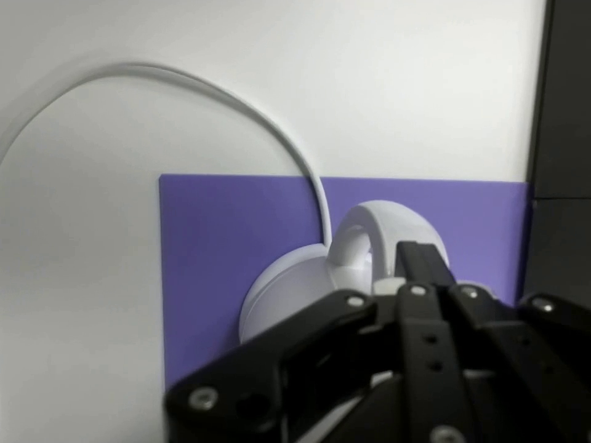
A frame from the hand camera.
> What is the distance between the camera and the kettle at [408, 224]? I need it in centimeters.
20.8 cm or so.
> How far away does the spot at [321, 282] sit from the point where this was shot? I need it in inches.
11.4 in.
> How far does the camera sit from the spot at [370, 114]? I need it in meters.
The camera is 0.337 m from the spot at [370, 114].
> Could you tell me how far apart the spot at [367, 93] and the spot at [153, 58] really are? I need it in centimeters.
15.0 cm or so.
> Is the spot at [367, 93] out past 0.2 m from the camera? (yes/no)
Yes.
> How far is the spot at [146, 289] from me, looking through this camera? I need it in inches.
Approximately 13.7 in.
